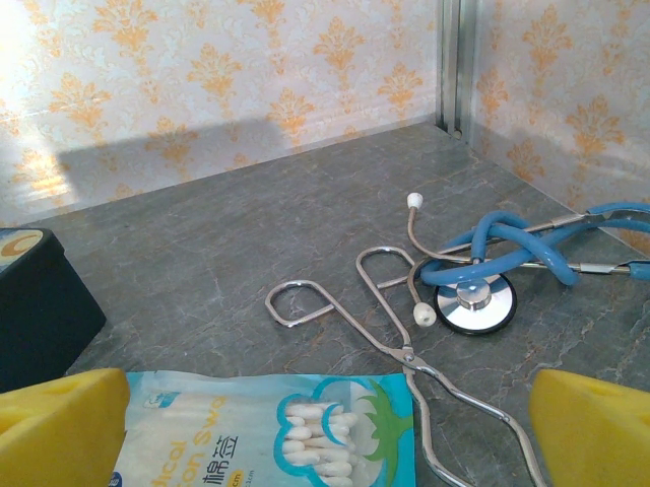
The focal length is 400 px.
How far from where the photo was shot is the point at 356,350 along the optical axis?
225 mm

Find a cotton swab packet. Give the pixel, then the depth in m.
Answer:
(204, 436), 0.182 m

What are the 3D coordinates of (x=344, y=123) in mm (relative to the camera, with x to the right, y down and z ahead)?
(20, -148, 503)

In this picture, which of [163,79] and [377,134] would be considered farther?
[377,134]

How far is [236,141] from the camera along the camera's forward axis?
1.564 ft

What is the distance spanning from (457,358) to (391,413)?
0.054m

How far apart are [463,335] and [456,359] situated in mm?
18

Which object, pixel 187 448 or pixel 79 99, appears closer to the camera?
pixel 187 448

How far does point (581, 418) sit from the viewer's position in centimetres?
7.5

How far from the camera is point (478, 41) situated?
17.74 inches

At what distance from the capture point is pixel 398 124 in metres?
0.523

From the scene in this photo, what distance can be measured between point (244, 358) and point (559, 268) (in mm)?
186

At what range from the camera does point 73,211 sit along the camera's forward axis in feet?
1.394

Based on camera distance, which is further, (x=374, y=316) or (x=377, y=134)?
(x=377, y=134)

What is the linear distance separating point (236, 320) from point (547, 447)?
20.5 cm

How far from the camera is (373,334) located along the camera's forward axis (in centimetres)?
23.2

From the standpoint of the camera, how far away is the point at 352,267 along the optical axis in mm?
286

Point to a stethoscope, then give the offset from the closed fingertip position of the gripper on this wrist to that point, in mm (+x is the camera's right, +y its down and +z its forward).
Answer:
(474, 303), offset (81, 0, 127)

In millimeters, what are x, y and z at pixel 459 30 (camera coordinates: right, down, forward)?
(150, -241, 454)
